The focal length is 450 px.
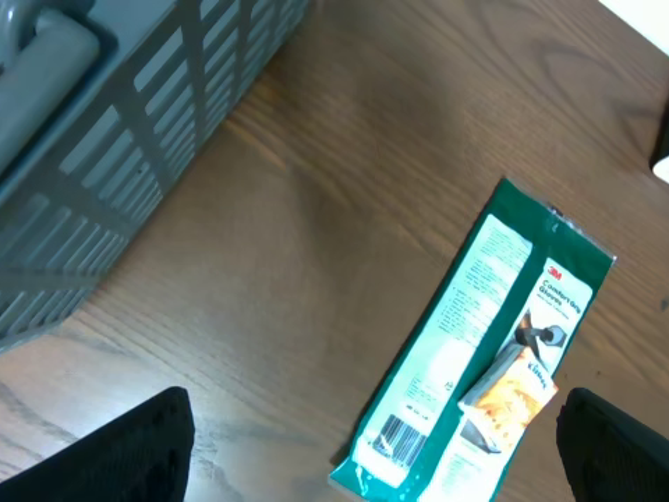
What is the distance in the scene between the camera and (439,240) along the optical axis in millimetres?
399

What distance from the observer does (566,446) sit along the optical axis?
87 mm

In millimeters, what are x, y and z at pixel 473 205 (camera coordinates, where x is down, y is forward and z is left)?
(-42, 409, -128)

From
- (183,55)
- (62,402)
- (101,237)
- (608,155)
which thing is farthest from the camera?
(608,155)

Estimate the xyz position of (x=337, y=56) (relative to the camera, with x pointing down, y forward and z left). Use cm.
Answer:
(-17.2, 40.1, -0.4)

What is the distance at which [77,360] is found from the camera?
33.7 centimetres

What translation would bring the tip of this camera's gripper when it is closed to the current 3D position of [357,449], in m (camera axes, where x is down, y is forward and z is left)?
(0.122, 0.259, -0.010)

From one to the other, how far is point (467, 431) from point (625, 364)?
0.188 m

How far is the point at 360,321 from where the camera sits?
0.377 m

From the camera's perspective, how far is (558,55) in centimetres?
44.8

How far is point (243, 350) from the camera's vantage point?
1.176 feet

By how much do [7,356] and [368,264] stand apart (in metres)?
0.265

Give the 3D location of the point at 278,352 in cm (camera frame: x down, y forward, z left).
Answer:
(8.0, 36.3, 4.4)

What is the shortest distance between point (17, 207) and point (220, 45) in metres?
0.111

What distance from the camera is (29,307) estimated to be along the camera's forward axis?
22.4 centimetres

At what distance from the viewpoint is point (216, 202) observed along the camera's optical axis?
1.205ft

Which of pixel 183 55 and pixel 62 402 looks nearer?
pixel 183 55

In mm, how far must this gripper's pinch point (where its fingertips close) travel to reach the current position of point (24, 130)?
105

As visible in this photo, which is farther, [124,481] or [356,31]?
[356,31]

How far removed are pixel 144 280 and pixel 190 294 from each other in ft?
0.112

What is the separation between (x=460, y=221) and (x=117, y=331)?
0.291 meters

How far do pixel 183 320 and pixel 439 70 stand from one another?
314 mm

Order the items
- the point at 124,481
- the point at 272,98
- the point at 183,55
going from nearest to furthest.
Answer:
the point at 124,481, the point at 183,55, the point at 272,98

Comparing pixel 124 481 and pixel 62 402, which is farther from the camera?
pixel 62 402

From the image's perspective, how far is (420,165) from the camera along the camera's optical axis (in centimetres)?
40.3

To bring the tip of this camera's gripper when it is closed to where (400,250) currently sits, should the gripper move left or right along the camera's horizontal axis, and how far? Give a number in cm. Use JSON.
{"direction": "right", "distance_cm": 5.0}

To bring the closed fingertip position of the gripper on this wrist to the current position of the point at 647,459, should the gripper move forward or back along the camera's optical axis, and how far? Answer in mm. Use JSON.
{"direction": "back", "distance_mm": 33}
